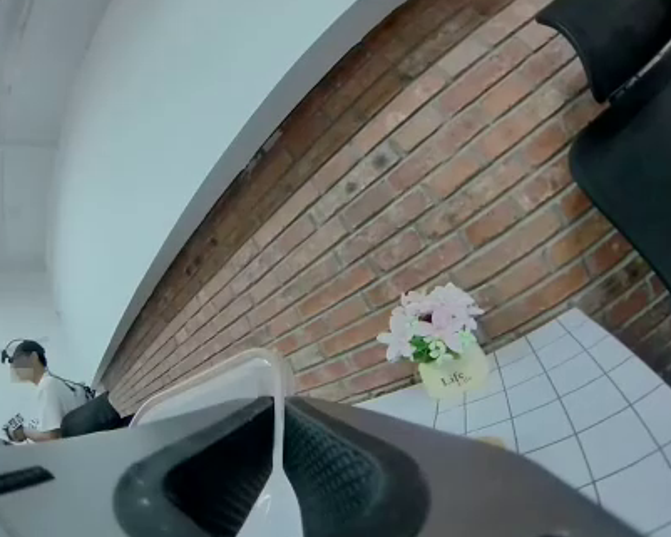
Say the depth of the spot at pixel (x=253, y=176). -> Looks like 67.1 centimeters.
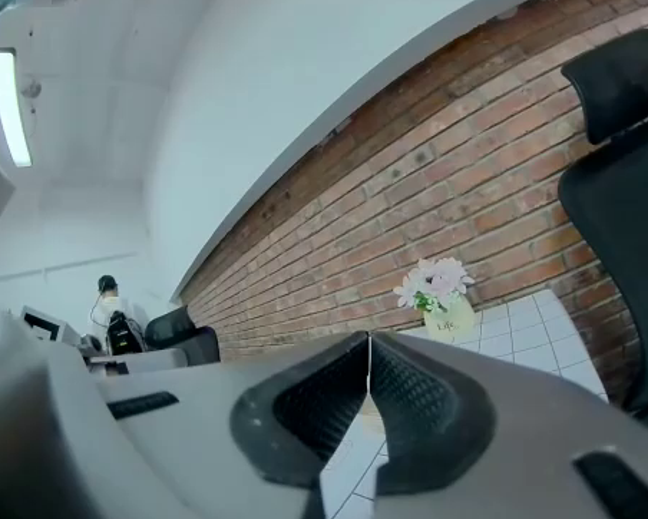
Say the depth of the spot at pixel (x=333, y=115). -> Looks like 55.5 centimeters.
